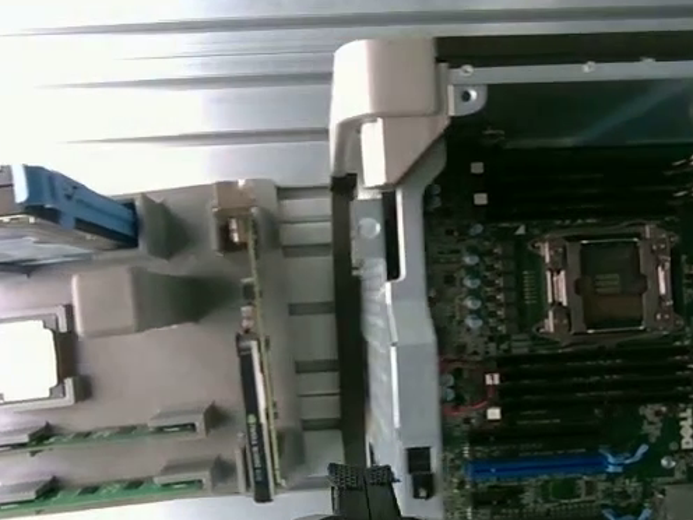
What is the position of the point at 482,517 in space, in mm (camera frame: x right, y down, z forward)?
(89, 170, 356)

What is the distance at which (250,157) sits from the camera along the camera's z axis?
0.381m

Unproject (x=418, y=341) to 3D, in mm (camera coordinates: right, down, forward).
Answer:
(28, 32, 212)

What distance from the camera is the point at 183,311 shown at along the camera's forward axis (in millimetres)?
342

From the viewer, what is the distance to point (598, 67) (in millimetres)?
223

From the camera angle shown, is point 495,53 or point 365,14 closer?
point 495,53

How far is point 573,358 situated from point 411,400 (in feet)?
0.650

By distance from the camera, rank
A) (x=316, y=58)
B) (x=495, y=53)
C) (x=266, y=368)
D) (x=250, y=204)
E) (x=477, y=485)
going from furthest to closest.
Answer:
(x=316, y=58)
(x=477, y=485)
(x=266, y=368)
(x=250, y=204)
(x=495, y=53)

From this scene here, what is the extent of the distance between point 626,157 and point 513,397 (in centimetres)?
17.8

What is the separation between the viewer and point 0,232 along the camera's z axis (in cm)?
24.2

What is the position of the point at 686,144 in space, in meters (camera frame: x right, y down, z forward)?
(0.227, -0.077, 0.372)

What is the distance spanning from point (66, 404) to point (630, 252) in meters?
0.384

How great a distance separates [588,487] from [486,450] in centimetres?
7.3

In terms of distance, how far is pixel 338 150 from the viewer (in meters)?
0.268

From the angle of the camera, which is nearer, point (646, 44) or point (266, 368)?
point (646, 44)

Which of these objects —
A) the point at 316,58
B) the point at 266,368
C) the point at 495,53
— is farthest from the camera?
the point at 316,58

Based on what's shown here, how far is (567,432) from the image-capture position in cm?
36.2

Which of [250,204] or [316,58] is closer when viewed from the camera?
[250,204]

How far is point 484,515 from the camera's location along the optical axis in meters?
0.356

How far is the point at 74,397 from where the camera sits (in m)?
0.347

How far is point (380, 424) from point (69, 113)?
297 millimetres

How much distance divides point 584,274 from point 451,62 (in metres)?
0.207

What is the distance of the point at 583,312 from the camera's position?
0.364m
